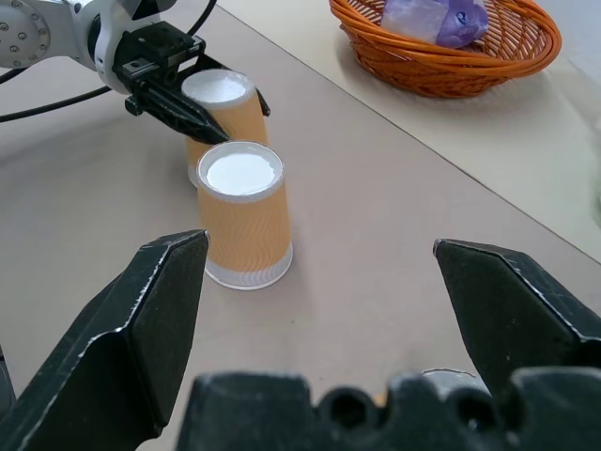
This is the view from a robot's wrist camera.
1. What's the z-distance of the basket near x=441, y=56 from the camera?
roughly 38 cm
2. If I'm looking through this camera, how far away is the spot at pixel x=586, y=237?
roughly 32 cm
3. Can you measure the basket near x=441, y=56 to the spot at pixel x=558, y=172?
roughly 17 cm
